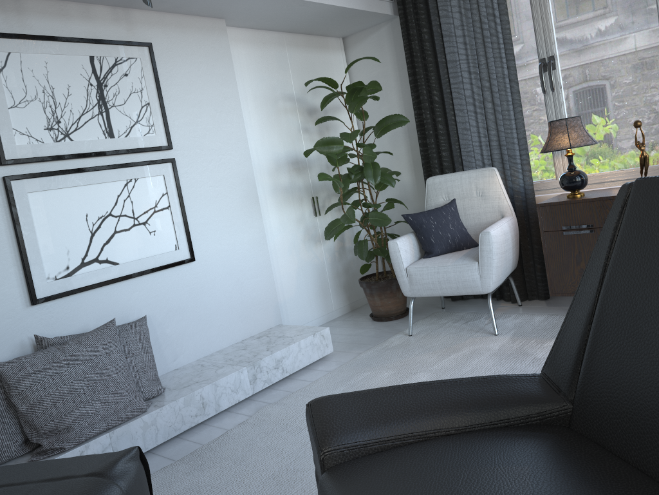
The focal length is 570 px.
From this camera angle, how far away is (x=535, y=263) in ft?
10.9

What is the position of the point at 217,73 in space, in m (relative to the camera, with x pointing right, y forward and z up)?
(-0.60, 3.09, 0.82)

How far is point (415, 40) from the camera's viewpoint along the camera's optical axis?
355 cm

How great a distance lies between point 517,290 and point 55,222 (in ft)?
7.99

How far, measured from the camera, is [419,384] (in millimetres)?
1286

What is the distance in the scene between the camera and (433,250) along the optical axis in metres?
3.12

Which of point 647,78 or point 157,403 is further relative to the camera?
point 647,78

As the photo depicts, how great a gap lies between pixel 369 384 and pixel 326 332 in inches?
21.5

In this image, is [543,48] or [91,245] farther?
[543,48]

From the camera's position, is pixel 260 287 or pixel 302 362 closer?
pixel 302 362

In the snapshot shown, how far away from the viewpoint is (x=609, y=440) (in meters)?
1.06

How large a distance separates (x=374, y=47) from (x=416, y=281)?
1774 millimetres

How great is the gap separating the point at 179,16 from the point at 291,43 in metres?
0.92

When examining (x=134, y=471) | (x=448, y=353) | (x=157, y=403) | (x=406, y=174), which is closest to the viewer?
(x=134, y=471)

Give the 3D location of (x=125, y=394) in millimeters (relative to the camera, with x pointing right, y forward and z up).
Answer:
(-778, 2179, -647)

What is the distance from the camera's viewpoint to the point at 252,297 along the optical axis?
3.15 metres

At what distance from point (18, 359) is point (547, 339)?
222 cm

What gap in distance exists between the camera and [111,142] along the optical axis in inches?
102

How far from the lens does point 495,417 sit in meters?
1.19

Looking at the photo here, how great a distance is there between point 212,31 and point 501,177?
1.82 m

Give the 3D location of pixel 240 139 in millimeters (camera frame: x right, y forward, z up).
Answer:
(-495, 3169, 472)

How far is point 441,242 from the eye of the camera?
3128 millimetres

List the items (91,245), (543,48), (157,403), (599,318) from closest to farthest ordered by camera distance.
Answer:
(599,318), (157,403), (91,245), (543,48)
